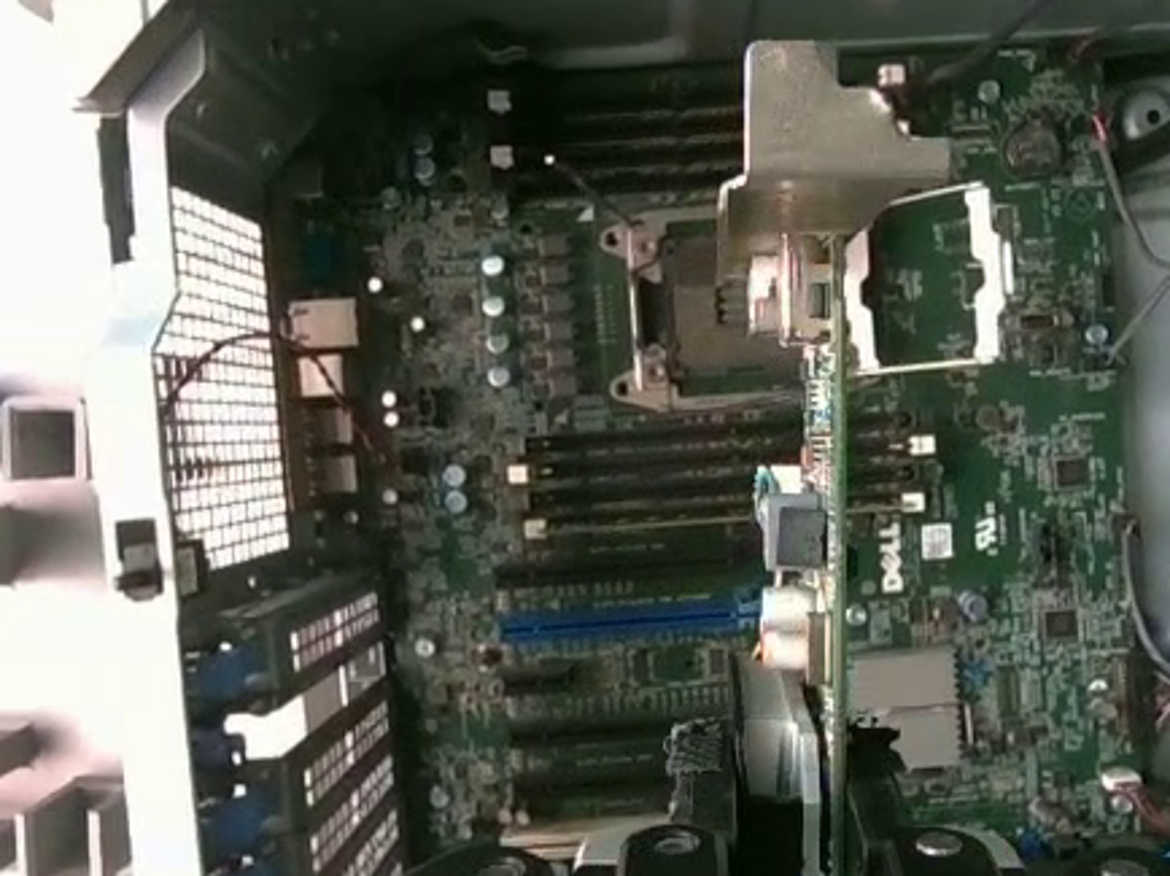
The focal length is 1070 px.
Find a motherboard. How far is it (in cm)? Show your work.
Position in the image: (586, 413)
Edge pixels: (374, 469), (1120, 445)
Span in pixels = √((1120 - 374)² + (469 - 445)²) = 746 px
True span ≈ 28.4 cm
Depth = focal length · true span / span in pixels = 1070 · 28.4 / 746 = 40.7 cm
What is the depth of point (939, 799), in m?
0.41
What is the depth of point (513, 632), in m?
0.40
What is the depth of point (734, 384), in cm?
40.3
